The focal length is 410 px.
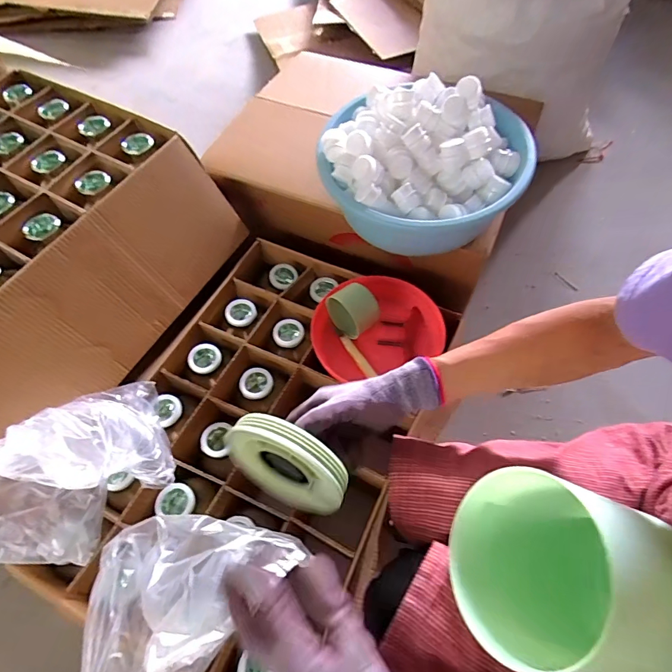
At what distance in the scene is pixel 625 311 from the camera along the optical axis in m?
0.352

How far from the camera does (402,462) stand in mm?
412

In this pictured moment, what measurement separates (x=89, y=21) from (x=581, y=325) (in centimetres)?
270.1

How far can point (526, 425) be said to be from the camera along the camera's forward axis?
898 millimetres

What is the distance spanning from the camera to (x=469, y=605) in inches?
11.49

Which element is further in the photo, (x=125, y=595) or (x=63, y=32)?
(x=63, y=32)

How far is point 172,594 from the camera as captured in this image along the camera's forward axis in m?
0.482

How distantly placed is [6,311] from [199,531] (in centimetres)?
42.8

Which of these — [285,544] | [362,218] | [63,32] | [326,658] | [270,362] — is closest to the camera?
[326,658]

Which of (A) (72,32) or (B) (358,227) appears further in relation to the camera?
(A) (72,32)

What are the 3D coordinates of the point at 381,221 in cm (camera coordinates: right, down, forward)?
(7.5, -19.0, 68.1)

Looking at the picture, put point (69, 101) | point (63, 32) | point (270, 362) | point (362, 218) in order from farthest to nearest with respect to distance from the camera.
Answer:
1. point (63, 32)
2. point (69, 101)
3. point (270, 362)
4. point (362, 218)

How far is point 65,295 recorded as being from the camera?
0.653 meters

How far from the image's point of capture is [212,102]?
63.47 inches

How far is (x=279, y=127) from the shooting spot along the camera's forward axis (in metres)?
1.047

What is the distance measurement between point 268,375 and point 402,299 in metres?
0.304

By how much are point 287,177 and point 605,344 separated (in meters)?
0.819

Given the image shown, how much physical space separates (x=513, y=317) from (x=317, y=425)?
0.871 metres

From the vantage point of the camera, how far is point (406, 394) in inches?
16.34

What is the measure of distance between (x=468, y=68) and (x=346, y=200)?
0.799 m

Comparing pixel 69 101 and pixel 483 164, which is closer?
pixel 483 164

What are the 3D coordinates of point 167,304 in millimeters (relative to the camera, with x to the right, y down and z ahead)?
(-321, -59, 780)

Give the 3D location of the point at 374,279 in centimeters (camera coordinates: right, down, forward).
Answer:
(7.4, -10.9, 79.6)
